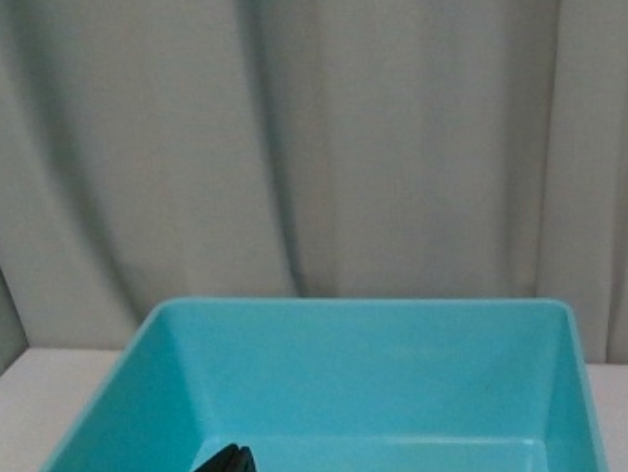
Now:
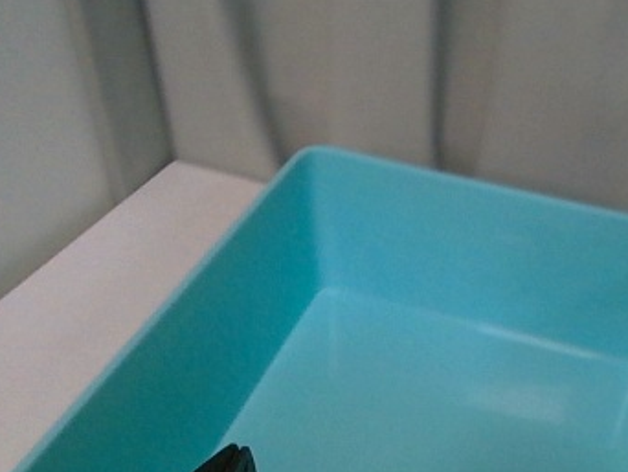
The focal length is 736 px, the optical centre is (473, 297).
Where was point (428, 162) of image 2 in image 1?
[290, 293]
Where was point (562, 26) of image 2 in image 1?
[385, 145]
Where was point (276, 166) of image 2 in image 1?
[135, 328]
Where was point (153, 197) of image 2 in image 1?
[11, 389]
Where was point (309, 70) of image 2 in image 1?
[154, 231]
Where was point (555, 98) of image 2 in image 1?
[394, 210]
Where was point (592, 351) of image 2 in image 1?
[484, 437]
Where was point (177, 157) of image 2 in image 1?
[30, 344]
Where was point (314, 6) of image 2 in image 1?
[148, 170]
